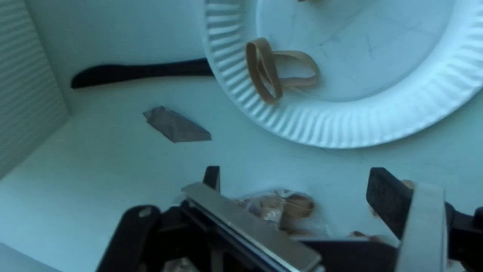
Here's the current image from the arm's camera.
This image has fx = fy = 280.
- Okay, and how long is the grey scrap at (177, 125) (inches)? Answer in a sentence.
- The longest measurement of the grey scrap at (177, 125) is around 2.5 inches.
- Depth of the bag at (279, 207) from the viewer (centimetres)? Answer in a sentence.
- The bag at (279, 207) is at a depth of 30.7 centimetres.
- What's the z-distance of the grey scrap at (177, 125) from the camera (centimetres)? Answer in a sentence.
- The grey scrap at (177, 125) sits 29.7 centimetres from the camera.
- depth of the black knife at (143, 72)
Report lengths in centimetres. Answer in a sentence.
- The black knife at (143, 72) sits 26.3 centimetres from the camera.
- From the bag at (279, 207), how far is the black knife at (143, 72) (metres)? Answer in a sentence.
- From the bag at (279, 207) to the black knife at (143, 72) it is 0.199 metres.
